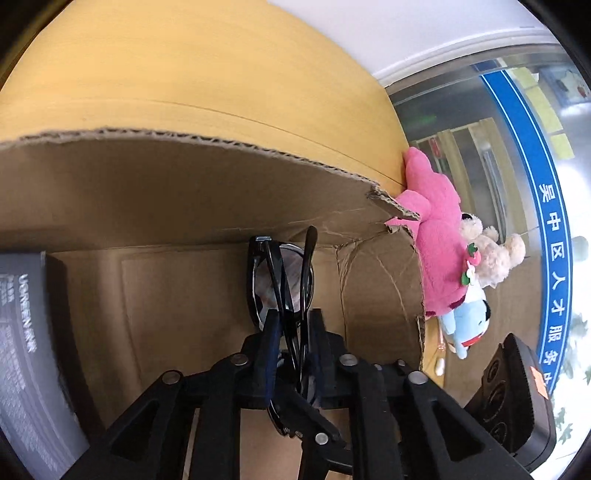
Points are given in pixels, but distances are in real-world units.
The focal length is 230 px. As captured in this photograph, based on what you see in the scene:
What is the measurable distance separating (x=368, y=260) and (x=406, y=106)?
2.336ft

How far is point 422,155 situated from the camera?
0.420 m

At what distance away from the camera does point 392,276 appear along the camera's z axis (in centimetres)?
17.7

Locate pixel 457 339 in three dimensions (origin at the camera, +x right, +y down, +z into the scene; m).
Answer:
(0.304, 0.158, 0.326)

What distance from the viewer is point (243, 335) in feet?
0.444

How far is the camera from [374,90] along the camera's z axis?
445mm

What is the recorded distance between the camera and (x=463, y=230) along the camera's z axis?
1.348 feet

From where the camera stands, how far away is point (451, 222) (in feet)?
0.934

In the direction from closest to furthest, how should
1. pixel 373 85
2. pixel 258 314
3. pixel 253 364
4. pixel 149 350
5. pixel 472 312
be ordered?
pixel 253 364
pixel 149 350
pixel 258 314
pixel 472 312
pixel 373 85

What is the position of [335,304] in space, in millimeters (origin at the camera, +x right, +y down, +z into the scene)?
(36, 44, 198)

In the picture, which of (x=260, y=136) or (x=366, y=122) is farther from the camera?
(x=366, y=122)

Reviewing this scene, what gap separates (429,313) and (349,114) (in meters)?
0.321

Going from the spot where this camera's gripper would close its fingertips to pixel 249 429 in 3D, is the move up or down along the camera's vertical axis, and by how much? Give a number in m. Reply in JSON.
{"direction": "down", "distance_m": 0.090}

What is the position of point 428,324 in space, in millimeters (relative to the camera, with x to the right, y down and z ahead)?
(280, 147, 405)

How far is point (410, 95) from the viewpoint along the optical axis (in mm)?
541

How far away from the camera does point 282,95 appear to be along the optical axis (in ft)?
0.660

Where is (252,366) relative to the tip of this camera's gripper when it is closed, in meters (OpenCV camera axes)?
(-0.015, 0.006, -0.056)

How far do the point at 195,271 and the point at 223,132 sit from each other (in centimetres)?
10.8

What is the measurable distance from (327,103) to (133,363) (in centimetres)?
34.3

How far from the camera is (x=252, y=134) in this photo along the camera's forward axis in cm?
16.8

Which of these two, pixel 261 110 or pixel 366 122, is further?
pixel 366 122

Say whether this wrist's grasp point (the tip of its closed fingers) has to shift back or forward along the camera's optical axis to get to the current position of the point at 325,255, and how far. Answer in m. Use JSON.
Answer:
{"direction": "forward", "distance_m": 0.066}

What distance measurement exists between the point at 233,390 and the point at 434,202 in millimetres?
370

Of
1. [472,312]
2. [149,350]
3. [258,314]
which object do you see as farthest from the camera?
[472,312]

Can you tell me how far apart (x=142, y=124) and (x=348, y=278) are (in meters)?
0.211

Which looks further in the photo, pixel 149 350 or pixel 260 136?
pixel 260 136

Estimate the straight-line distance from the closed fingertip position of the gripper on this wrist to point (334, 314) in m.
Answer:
0.075
